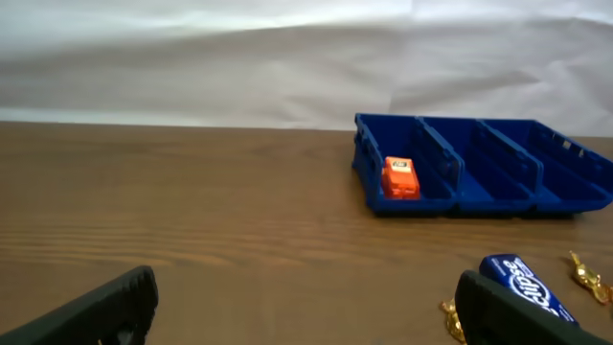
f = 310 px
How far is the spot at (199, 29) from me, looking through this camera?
Around 52.1 cm.
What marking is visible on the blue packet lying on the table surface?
The blue packet bears large white lettering.
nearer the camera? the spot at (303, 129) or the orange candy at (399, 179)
The orange candy at (399, 179).
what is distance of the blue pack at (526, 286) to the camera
Around 28.2 cm.
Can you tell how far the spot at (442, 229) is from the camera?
Around 38.0 cm.
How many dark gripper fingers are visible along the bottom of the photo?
Two dark gripper fingers are visible.
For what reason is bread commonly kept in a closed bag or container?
Bread is commonly kept in a closed bag or container to prevent it from drying out.
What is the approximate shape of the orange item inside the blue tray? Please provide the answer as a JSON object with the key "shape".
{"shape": "rectangular"}
